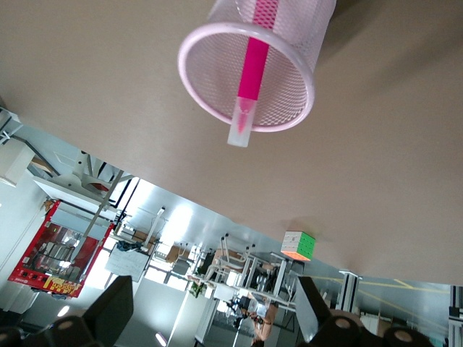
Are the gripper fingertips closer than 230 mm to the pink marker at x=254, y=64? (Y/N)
Y

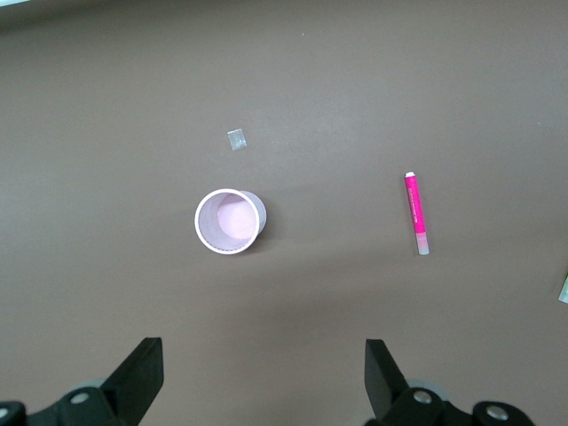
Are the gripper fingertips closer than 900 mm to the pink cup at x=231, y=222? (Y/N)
Y

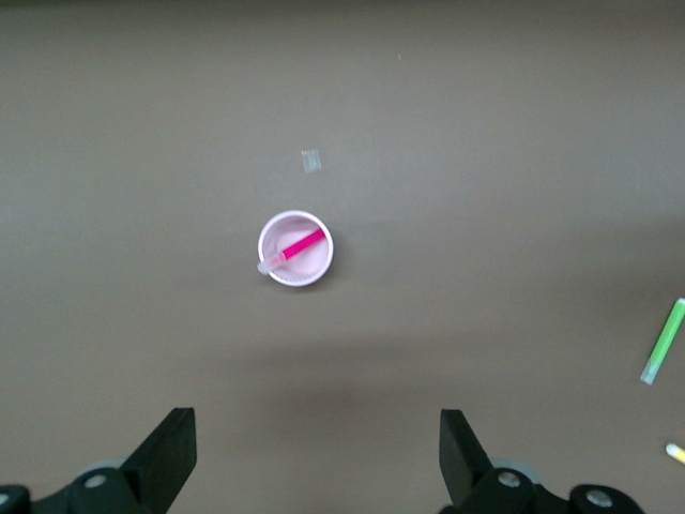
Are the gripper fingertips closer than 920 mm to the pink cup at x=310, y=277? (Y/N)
Y

